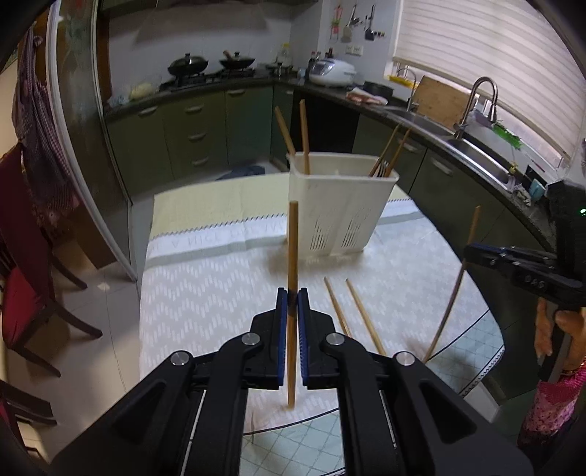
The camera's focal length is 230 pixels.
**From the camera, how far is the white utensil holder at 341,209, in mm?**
approximately 297 millimeters

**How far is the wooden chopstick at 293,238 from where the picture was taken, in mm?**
approximately 125 millimeters

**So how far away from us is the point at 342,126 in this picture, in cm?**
approximately 111.7 centimeters

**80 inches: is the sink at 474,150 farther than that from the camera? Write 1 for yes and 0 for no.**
0

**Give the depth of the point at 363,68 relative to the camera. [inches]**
approximately 51.8 inches

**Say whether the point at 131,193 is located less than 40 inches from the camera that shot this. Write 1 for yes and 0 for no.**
0

